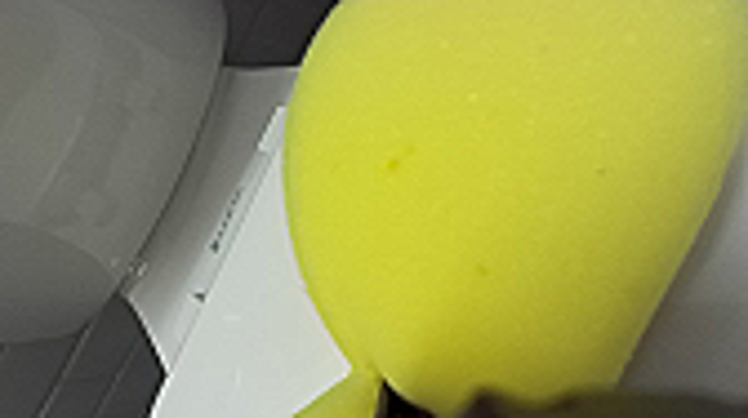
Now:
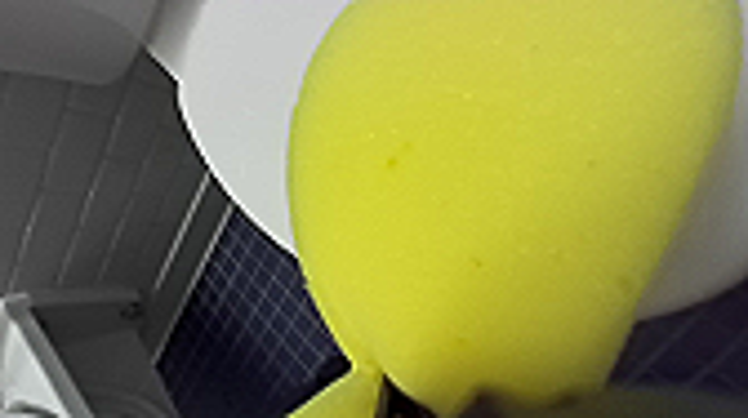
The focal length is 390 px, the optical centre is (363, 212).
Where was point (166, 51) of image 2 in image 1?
[148, 299]
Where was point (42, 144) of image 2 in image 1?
out of view
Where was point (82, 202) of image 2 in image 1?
out of view
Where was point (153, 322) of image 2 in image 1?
out of view
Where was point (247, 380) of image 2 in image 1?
out of view
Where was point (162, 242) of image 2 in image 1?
out of view
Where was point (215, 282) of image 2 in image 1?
out of view
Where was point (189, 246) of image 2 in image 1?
out of view
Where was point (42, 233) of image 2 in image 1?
out of view
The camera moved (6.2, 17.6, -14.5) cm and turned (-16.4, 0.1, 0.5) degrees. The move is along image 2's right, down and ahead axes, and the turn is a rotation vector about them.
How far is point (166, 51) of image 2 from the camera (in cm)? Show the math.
Match in image 1: (148, 299)
Lens distortion: small
Without the rotation = (148, 299) rotated by (16.4, -0.1, -0.5) degrees = (152, 188)
Shift in y = 188 - 51 = 137 px
Pixels from centre = 188 - 212 = -24 px
Depth = (focal length * move down - pixels from centre * move ahead) / shift = (390 * 17.6 - (-24) * (-14.5)) / 137 = (6864 - 348) / 137 = 6516 / 137 = 47.6 cm
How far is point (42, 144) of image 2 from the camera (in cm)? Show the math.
Match in image 1: out of view, so can't triangulate
Depth ≈ 63.9 cm
